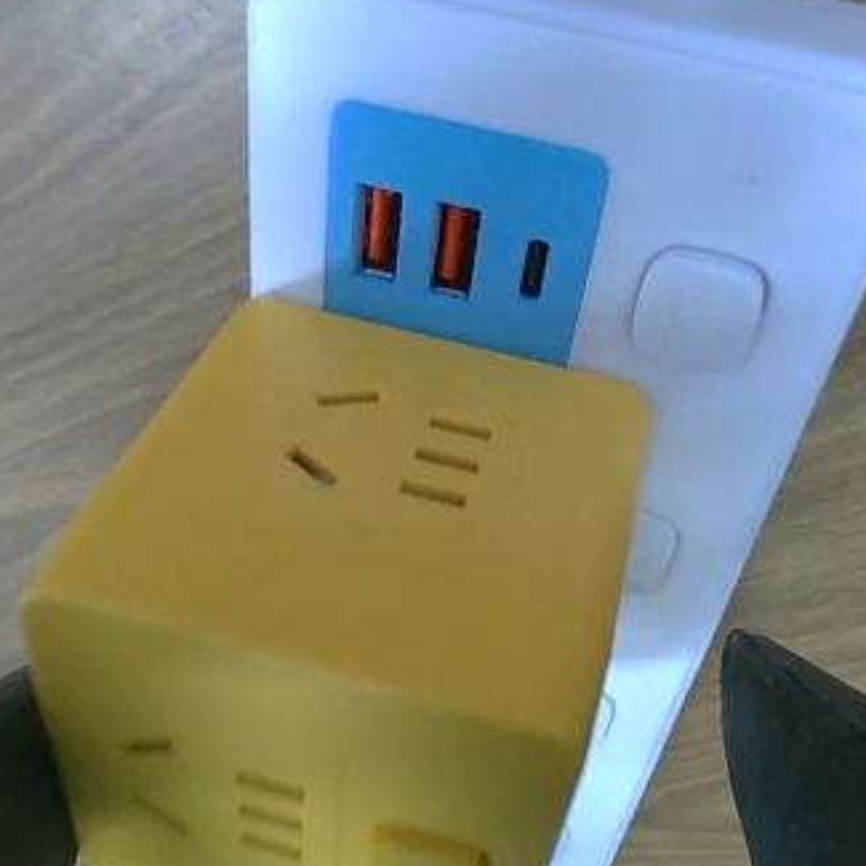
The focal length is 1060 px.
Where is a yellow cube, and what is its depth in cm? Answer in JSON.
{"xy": [318, 627], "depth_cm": 10.3}
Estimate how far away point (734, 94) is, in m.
0.113
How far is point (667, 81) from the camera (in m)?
0.113
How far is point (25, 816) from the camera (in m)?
0.120
